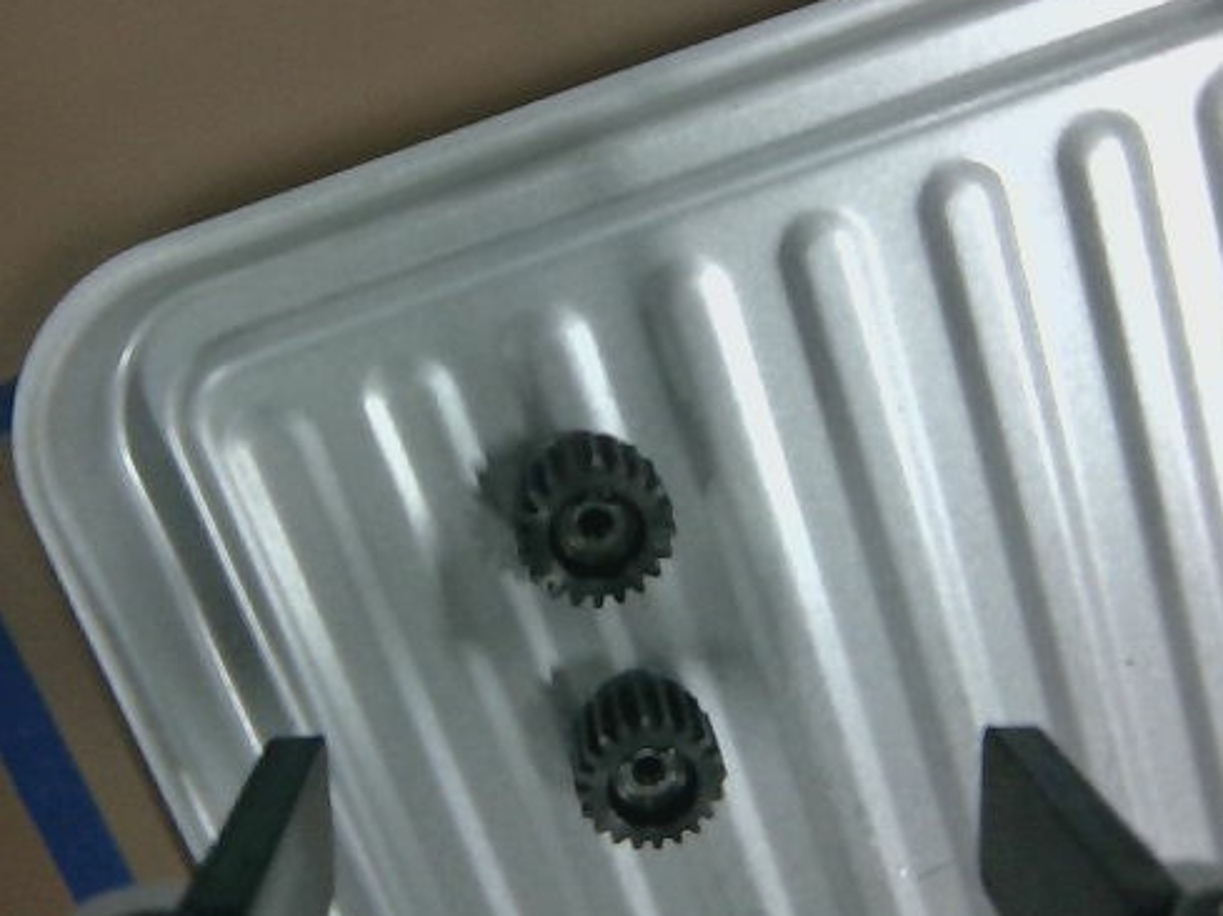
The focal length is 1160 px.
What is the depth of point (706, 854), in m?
0.179
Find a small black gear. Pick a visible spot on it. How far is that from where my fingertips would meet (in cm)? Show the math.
Where the fingertips would meet: pixel (649, 767), depth ≈ 16.0 cm
Small black gear: pixel (649, 764), depth ≈ 16.8 cm
Forward = object depth − fingertip depth = 16.8 − 16.0 = 0.8 cm
Right of the fingertips ≈ 0.1 cm
Down from the fingertips ≈ 0.2 cm
Total distance = √(forward² + right² + down²) = √(0.8² + 0.1² + 0.2²) = 0.8 cm
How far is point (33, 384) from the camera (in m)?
0.147
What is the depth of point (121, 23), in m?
0.148
